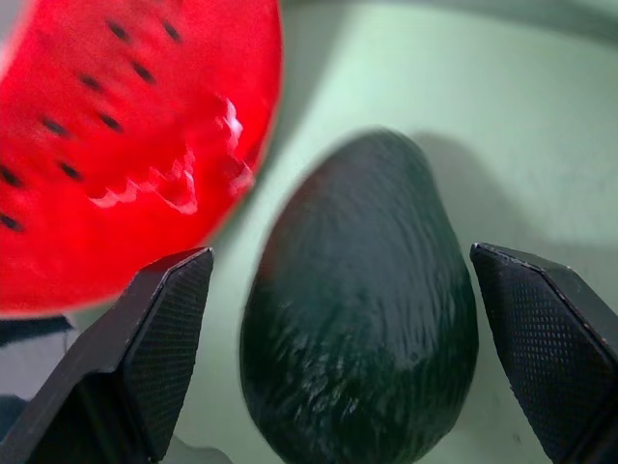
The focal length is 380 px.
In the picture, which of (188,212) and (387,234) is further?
(188,212)

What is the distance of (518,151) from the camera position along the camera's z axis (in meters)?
0.114

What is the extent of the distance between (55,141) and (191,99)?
4.4cm

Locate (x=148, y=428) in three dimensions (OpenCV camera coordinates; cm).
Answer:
(-2.6, 3.3, 6.4)

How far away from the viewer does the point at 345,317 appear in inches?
3.06

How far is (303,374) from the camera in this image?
0.076m

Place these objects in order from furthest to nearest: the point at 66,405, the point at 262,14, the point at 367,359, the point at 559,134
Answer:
the point at 262,14, the point at 559,134, the point at 367,359, the point at 66,405

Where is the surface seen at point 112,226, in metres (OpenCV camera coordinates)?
(-0.064, -0.002, 0.128)

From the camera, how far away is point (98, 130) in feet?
0.395

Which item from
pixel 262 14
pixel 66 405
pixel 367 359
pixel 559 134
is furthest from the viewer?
pixel 262 14

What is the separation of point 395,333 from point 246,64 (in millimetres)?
109

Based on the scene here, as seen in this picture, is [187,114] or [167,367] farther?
[187,114]

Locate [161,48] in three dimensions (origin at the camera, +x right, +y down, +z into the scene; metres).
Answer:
(-0.046, -0.059, 0.123)

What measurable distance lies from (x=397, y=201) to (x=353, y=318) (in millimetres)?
30

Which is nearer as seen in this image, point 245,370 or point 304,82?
point 245,370

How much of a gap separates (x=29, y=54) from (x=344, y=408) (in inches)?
4.87

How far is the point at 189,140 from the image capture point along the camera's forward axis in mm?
135

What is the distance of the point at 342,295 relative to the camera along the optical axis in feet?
0.260

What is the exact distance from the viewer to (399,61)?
0.135 meters

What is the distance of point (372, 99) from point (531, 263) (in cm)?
8.2

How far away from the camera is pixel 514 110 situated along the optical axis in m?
0.117

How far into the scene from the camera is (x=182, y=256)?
3.43 inches
